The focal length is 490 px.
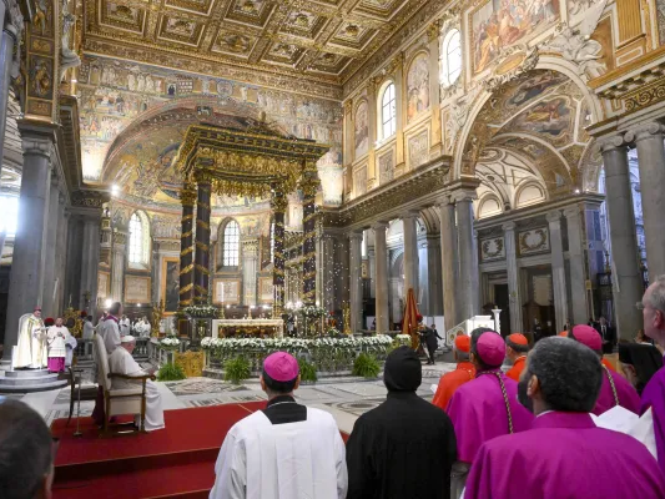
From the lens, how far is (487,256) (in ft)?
79.4

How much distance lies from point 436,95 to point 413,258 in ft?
19.8

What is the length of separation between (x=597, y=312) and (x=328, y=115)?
14.4 m

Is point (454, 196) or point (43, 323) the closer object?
point (43, 323)

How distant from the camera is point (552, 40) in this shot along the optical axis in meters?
12.9

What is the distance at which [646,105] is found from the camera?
10.4 metres

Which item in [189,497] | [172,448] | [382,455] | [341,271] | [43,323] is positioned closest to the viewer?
[382,455]

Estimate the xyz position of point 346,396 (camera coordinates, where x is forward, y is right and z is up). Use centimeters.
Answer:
(941, 26, -283)

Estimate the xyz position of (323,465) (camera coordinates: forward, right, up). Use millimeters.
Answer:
(2381, -43, -1059)

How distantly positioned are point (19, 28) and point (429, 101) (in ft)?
43.7

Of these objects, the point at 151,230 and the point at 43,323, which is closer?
the point at 43,323

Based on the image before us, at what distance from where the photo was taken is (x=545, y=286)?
21366 mm

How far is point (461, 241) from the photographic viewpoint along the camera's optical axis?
16.3 m

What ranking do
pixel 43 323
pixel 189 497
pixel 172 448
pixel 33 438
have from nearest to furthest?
pixel 33 438 → pixel 189 497 → pixel 172 448 → pixel 43 323

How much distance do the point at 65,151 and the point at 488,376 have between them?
50.1 feet

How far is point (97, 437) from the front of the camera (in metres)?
5.78

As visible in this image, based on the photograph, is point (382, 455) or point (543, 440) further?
point (382, 455)

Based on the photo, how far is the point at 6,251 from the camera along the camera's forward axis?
2076 centimetres

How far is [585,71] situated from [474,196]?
17.8ft

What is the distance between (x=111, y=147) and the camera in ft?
65.1

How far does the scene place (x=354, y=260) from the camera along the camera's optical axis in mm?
22794

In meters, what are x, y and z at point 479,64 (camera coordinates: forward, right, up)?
(15.50, 4.65, 5.86)

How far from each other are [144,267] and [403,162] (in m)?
15.7
